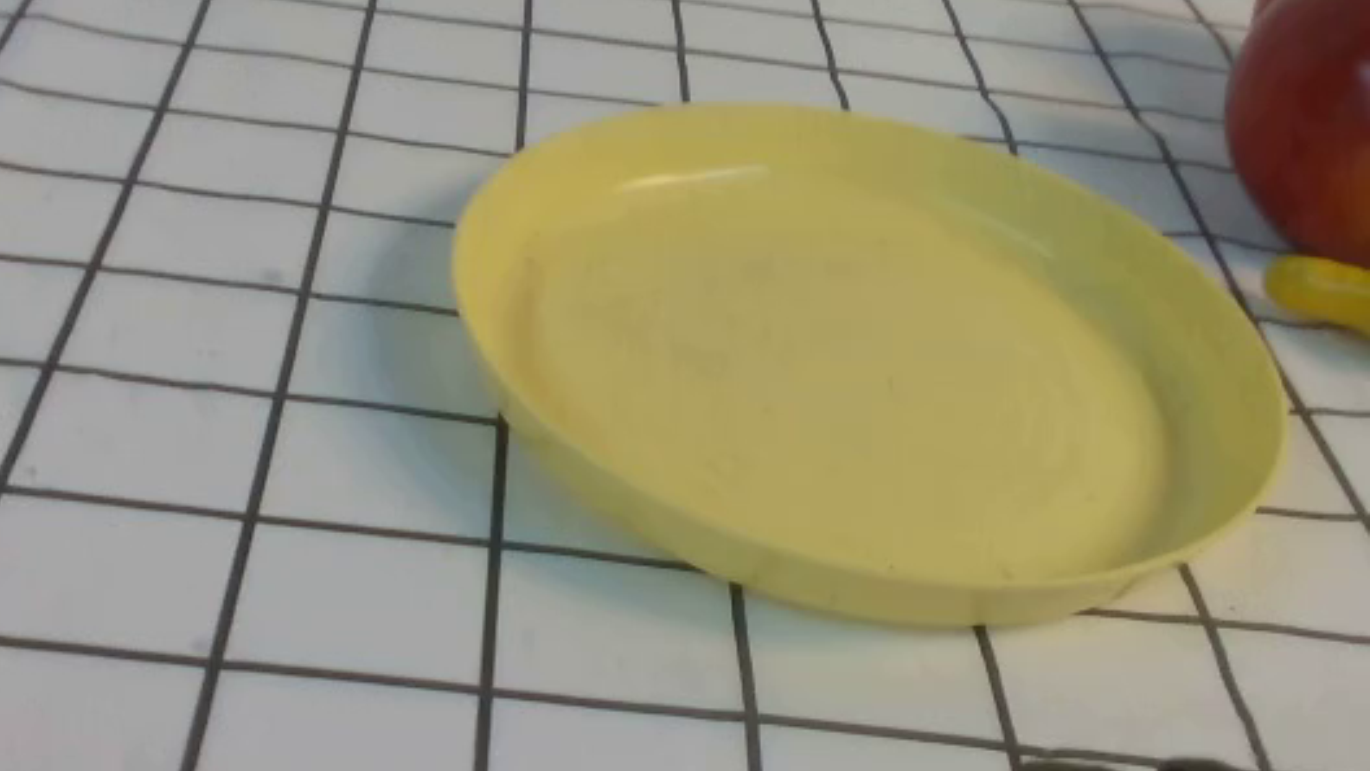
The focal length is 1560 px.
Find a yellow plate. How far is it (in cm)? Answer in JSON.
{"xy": [865, 359], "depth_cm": 37.3}
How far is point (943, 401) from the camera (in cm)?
36.4
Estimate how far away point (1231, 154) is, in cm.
43.9
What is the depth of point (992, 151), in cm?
42.0
